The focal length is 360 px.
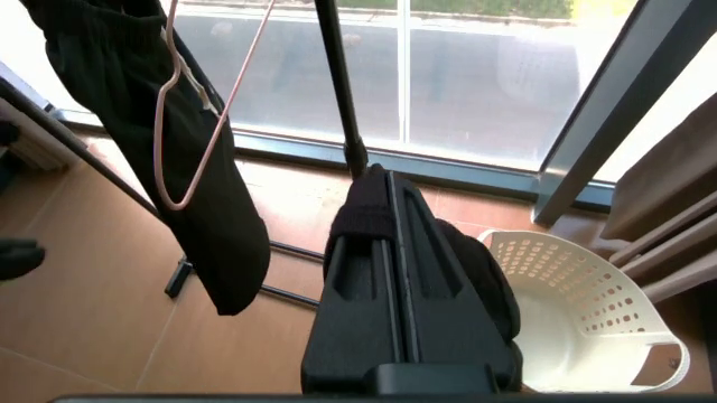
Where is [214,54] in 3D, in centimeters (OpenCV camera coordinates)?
(-45.1, -47.0, 113.1)

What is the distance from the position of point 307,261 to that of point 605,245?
1.021 meters

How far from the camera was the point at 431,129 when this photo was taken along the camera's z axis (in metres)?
1.238

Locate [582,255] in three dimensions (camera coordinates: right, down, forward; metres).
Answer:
(0.567, 0.134, 0.901)

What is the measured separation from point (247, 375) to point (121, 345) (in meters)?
0.465

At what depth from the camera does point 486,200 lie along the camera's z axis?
4.359 ft

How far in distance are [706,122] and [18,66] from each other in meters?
2.093

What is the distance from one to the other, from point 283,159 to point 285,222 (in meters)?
0.288

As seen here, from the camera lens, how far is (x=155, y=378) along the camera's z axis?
115.2 centimetres

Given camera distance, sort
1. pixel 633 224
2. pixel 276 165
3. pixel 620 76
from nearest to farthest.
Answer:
pixel 620 76
pixel 633 224
pixel 276 165

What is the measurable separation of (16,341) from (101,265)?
34.7 cm

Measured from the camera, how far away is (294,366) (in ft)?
3.707

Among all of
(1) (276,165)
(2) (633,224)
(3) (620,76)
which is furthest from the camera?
(1) (276,165)

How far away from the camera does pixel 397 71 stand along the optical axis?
3.391 feet

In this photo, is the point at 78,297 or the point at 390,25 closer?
the point at 390,25

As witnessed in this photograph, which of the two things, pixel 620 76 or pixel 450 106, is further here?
pixel 450 106

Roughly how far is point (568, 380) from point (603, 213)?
61.7 cm

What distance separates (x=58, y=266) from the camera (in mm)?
1376

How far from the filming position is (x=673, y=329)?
3.431ft

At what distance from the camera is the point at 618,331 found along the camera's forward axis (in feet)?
2.805

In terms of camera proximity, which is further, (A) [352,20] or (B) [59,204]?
(B) [59,204]

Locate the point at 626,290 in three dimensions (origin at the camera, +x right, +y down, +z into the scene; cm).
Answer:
(62.7, 20.4, 82.9)

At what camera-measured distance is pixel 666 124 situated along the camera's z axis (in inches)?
33.10
